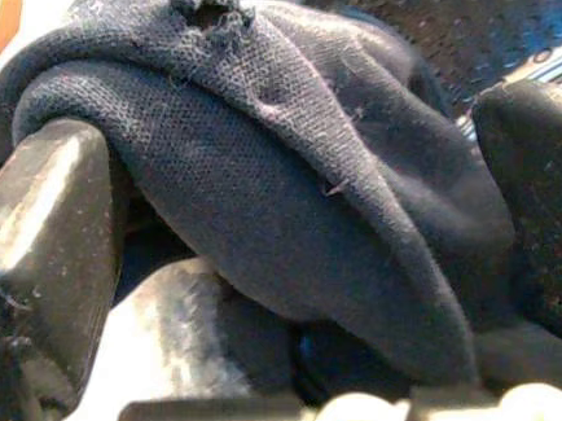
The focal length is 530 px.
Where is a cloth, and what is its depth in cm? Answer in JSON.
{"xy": [267, 123], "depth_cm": 8.1}
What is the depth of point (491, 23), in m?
0.449
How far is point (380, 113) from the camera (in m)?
0.105
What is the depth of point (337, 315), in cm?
9.7
